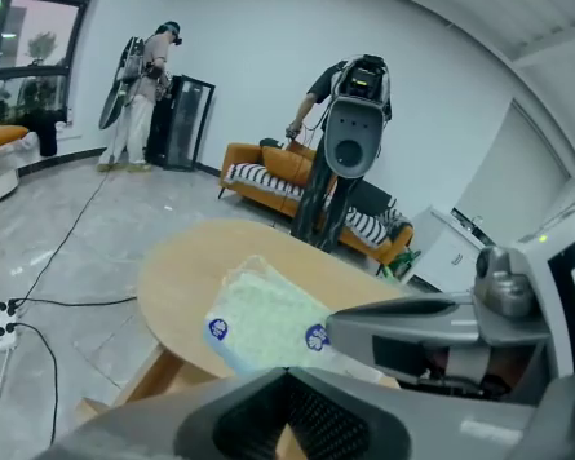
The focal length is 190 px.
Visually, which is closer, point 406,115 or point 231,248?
point 231,248

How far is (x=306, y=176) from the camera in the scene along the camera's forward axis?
1.49 metres

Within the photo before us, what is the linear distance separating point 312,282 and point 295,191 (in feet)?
3.86

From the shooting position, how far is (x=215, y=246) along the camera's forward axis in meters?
0.46

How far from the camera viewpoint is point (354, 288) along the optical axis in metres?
0.52

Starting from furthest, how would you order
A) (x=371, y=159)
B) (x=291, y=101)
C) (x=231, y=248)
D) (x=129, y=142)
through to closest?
1. (x=291, y=101)
2. (x=129, y=142)
3. (x=371, y=159)
4. (x=231, y=248)

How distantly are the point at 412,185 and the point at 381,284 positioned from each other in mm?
1729

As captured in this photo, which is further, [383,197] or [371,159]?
[383,197]

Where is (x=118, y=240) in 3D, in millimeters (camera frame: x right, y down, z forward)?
(-944, 22, 890)

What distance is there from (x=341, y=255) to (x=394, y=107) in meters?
1.54

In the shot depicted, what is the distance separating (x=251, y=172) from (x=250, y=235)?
117.5 centimetres

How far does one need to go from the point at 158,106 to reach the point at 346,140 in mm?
2083

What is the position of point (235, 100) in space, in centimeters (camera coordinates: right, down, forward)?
(-54.7, -145.3, 199.9)

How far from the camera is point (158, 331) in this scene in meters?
0.23

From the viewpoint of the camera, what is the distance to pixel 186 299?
0.978 feet

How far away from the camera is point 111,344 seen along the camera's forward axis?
46.3 cm

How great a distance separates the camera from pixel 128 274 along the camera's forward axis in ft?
2.45

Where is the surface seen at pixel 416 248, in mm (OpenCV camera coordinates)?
(1311, 147, 1790)

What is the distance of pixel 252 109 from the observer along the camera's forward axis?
200.5 cm

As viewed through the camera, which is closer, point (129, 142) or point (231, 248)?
point (231, 248)

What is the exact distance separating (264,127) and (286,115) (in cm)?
26.1

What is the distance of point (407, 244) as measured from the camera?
4.926 feet

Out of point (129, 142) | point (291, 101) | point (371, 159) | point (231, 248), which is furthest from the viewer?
point (291, 101)
